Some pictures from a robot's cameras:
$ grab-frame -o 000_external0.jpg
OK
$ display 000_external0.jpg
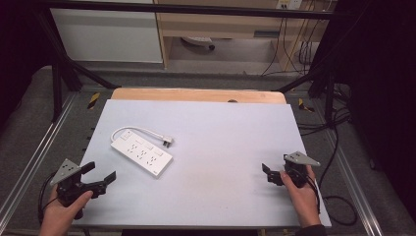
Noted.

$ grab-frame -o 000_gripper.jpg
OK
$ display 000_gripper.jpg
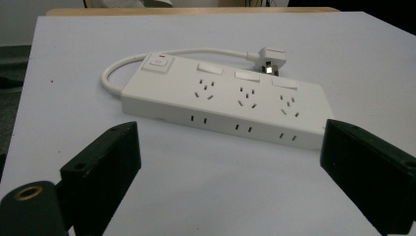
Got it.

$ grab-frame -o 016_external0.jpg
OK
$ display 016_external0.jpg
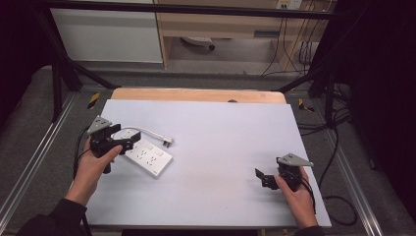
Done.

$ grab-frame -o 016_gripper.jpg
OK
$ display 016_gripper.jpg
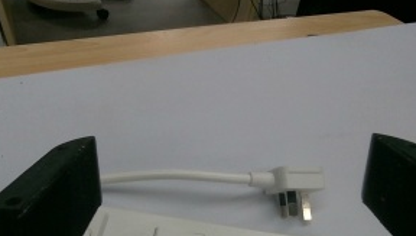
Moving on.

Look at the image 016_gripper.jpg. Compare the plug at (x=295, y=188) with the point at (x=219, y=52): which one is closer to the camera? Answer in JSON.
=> {"value": "plug at (x=295, y=188)"}
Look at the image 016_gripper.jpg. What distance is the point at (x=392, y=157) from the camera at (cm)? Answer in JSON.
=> {"value_cm": 8.7}
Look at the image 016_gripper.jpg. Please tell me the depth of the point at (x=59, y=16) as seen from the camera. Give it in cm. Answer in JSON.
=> {"value_cm": 168.6}
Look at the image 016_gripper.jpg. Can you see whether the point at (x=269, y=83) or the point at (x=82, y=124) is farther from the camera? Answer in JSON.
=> {"value": "point at (x=269, y=83)"}
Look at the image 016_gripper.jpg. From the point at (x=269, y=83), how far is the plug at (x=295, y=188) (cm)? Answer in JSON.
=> {"value_cm": 17.3}
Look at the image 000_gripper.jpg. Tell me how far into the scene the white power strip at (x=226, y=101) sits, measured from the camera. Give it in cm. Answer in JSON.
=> {"value_cm": 21.1}
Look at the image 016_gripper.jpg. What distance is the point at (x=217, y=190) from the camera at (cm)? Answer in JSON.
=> {"value_cm": 24.0}
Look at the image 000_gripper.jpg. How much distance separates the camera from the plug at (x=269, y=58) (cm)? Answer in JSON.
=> {"value_cm": 28.1}
